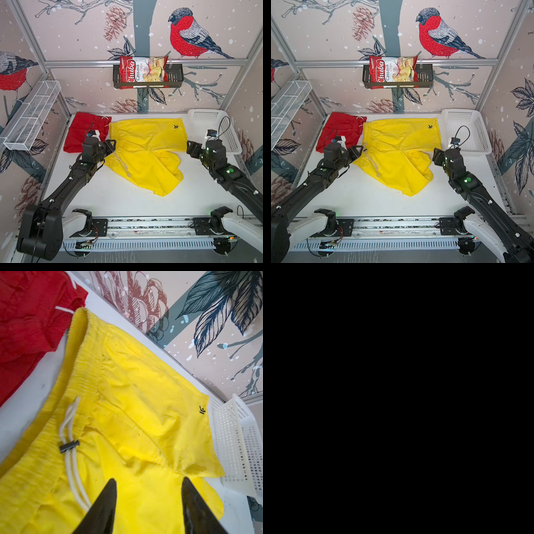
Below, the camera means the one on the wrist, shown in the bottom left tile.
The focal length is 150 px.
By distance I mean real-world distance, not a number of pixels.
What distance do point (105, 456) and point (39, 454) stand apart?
84mm

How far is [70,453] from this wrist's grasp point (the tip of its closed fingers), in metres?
0.14

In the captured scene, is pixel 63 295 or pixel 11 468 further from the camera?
pixel 63 295

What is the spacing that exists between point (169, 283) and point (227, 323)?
22.6 centimetres

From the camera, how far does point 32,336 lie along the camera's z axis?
0.664 ft

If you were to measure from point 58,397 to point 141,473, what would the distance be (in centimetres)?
17.8

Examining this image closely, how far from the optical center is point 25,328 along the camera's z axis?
7.75 inches

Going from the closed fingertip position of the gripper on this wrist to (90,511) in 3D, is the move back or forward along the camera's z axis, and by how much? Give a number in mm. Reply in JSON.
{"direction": "back", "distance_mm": 23}

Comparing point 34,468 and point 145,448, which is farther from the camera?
point 145,448

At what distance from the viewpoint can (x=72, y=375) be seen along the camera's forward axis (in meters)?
0.24

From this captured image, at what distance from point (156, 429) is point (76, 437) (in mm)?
181

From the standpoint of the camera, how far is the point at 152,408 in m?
0.35

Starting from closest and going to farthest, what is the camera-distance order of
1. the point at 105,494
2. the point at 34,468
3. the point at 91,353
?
the point at 105,494 → the point at 34,468 → the point at 91,353

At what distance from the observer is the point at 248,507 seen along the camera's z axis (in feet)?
1.84

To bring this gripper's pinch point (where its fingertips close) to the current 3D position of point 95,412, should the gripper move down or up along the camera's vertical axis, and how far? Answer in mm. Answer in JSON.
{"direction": "up", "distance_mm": 33}

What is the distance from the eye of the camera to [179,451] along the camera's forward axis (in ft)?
1.14

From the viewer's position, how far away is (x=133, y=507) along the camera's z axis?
24.2 cm

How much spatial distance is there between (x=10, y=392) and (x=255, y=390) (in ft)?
3.04

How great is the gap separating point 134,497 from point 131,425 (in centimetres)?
11.2

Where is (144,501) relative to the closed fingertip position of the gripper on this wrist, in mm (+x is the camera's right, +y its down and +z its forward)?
(14, 110, 161)

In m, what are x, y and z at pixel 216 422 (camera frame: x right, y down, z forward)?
(0.355, 0.077, 0.581)

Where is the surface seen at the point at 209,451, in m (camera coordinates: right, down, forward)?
(0.262, 0.153, 0.470)

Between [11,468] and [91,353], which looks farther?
[91,353]

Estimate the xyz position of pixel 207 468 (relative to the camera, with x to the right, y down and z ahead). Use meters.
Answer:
(0.211, 0.169, 0.389)

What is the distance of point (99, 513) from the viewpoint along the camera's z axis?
69mm

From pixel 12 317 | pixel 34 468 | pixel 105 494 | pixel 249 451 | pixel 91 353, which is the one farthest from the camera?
pixel 249 451

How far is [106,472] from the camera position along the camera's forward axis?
228 mm
